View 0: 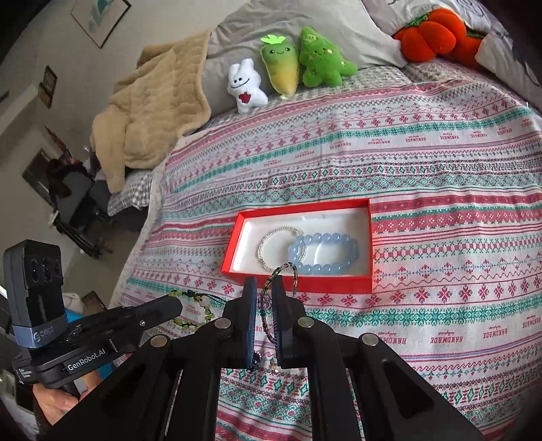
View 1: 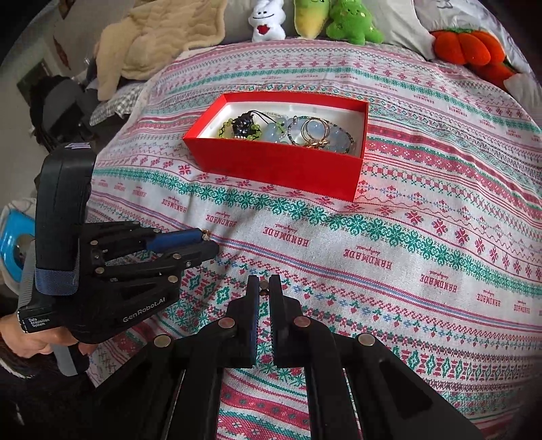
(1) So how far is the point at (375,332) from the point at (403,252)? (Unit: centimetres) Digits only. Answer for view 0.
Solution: 9.9
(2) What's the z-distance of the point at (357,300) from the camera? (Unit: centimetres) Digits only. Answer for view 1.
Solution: 13.9
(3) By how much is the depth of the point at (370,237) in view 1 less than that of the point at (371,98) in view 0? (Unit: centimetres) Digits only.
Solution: 17.3
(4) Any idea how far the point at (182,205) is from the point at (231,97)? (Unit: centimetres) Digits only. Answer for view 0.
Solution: 47.1
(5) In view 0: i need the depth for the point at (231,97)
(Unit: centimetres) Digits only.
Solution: 66.6
